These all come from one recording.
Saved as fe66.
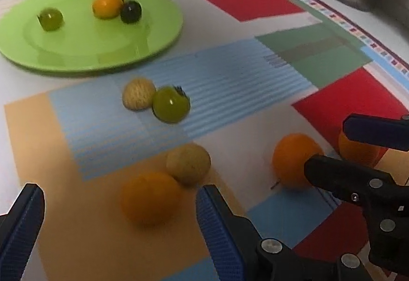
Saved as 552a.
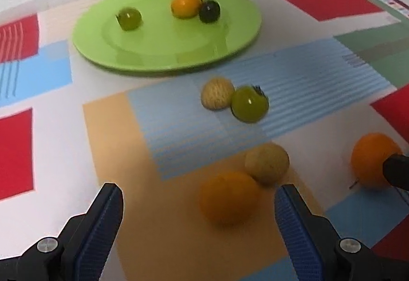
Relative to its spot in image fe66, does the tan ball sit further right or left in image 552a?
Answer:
right
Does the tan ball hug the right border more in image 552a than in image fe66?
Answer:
yes
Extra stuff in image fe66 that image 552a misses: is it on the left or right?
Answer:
right
